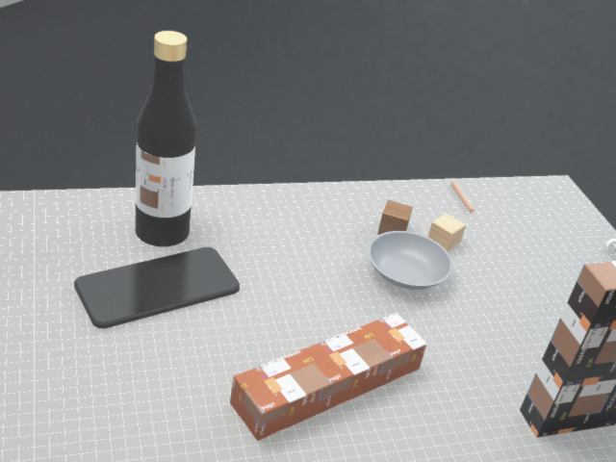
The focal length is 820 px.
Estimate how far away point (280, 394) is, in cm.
70.5
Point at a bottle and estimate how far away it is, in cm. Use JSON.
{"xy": [166, 149], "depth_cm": 82.3}
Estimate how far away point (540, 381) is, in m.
0.74
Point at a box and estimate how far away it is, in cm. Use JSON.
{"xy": [325, 374], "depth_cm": 73.0}
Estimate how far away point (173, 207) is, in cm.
86.9
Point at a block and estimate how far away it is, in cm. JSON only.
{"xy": [395, 218], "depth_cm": 95.2}
